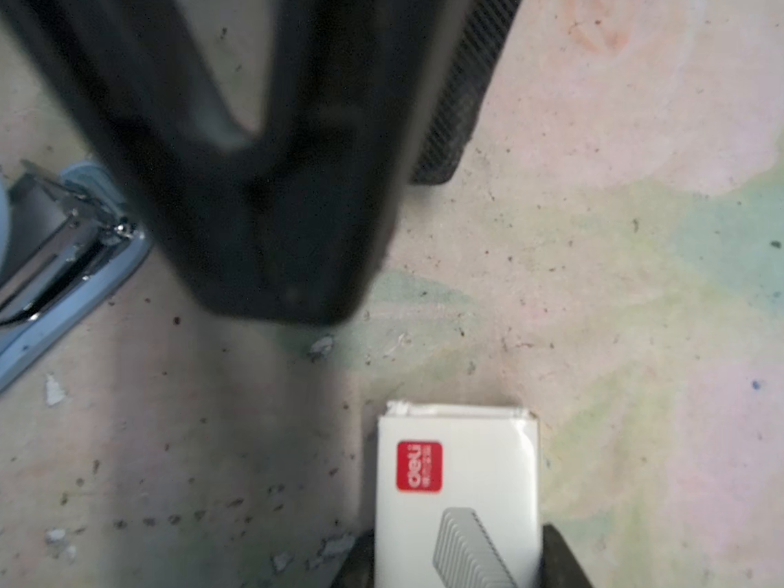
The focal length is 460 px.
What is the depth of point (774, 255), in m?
0.10
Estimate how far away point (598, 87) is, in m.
0.11
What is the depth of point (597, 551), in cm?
9.7
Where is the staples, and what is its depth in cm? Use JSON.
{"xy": [457, 518], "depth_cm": 8.4}
